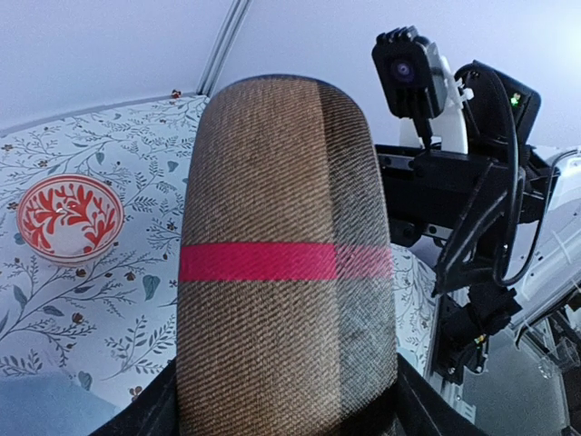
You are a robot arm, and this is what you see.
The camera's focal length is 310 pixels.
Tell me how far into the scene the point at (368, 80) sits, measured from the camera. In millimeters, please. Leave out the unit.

588

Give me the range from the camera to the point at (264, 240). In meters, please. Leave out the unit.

0.074

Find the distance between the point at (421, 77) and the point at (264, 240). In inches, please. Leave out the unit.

5.5

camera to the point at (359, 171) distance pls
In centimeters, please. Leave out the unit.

8.6

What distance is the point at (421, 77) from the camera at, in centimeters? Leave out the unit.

15.3

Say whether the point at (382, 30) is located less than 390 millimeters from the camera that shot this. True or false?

False.

